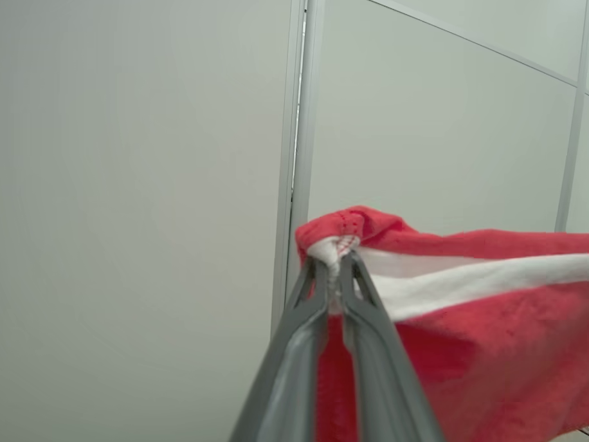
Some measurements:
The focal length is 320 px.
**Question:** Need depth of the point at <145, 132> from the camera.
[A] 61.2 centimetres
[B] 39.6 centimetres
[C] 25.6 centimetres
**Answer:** [A] 61.2 centimetres

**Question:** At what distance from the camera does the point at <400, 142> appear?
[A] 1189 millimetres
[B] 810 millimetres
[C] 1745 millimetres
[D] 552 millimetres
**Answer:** [B] 810 millimetres

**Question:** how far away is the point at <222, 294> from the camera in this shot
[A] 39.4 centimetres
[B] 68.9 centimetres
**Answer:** [B] 68.9 centimetres

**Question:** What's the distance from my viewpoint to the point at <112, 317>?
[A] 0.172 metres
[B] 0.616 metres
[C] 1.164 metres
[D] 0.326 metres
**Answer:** [B] 0.616 metres

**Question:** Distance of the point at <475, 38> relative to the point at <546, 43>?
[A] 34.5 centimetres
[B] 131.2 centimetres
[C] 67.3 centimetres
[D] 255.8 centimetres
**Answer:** [A] 34.5 centimetres

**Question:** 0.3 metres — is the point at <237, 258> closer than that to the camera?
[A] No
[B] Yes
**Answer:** [A] No

